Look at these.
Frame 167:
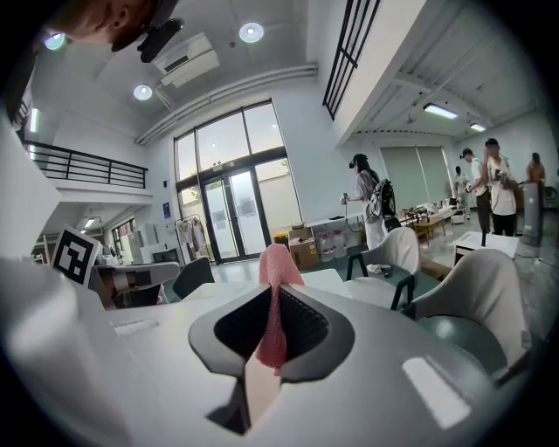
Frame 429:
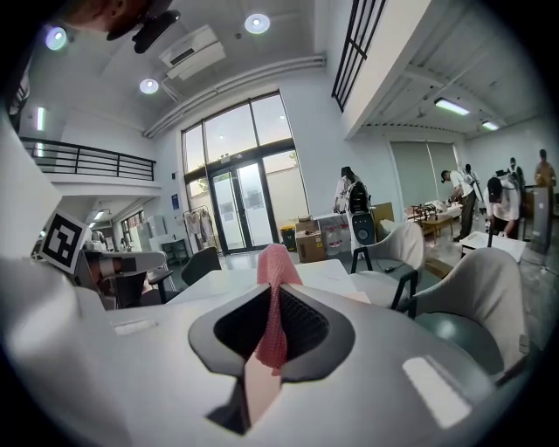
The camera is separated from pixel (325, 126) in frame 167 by 2.6 metres.
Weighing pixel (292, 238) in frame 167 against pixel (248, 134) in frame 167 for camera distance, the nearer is pixel (292, 238) in frame 167.
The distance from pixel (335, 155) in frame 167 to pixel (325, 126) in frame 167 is 0.8 metres.
